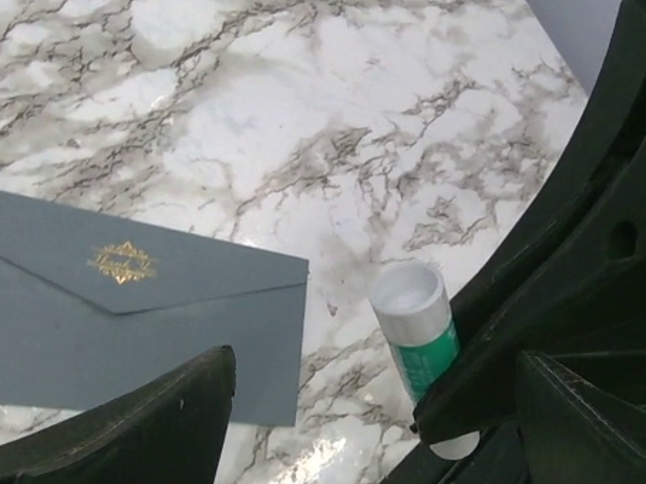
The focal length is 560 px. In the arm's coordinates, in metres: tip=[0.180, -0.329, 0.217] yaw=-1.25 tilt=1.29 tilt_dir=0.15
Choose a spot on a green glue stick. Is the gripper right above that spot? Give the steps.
Green glue stick: at (410, 299)
Spot straight below the gripper: (200, 437)
Offset right in the picture ≈ 0.002 m
Offset up in the picture ≈ 0.012 m
Picture right, in the arm's axes = (cos(yaw), sin(yaw)) = (cos(-1.25), sin(-1.25)) = (0.315, -0.949)
Picture up, in the arm's axes = (-sin(yaw), cos(yaw)) = (0.949, 0.315)
Move = offset right × picture right + offset up × picture up = 0.002 × (0.315, -0.949) + 0.012 × (0.949, 0.315) = (0.012, 0.002) m
New position = tip + move = (0.180, -0.329) + (0.012, 0.002) = (0.192, -0.327) m
Distance to move = √(0.012² + 0.002²) = 0.012 m
Lined up (within 0.02 m)? 0.012 < 0.02, so yes
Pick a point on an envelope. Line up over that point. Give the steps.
Envelope: at (69, 306)
Spot straight below the gripper: (200, 437)
Offset right in the picture ≈ -0.076 m
Offset up in the picture ≈ 0.063 m
Picture right, in the arm's axes = (cos(yaw), sin(yaw)) = (cos(-1.25), sin(-1.25)) = (0.315, -0.949)
Picture up, in the arm's axes = (-sin(yaw), cos(yaw)) = (0.949, 0.315)
Move = offset right × picture right + offset up × picture up = -0.076 × (0.315, -0.949) + 0.063 × (0.949, 0.315) = (0.036, 0.092) m
New position = tip + move = (0.180, -0.329) + (0.036, 0.092) = (0.216, -0.237) m
Distance to move = √(0.036² + 0.092²) = 0.099 m
Already lined up (within 0.02 m)? 0.099 ≥ 0.02, so no
